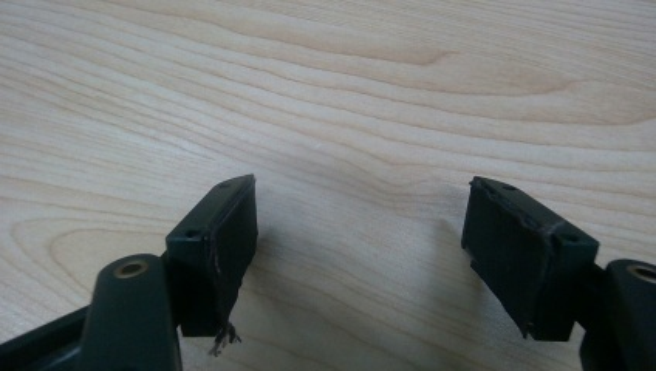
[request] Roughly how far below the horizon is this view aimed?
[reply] about 61°
